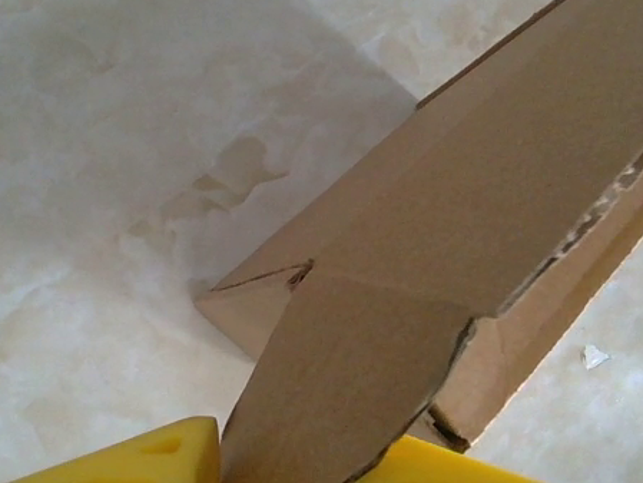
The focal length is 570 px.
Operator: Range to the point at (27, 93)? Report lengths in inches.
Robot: about 9.3 in
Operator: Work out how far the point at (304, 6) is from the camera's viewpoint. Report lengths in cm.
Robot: about 28.5 cm
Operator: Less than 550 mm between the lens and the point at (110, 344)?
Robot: yes
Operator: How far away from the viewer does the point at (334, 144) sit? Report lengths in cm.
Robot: about 28.2 cm
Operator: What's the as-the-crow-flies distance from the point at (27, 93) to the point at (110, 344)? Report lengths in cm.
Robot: about 11.6 cm
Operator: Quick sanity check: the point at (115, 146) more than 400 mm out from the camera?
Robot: no
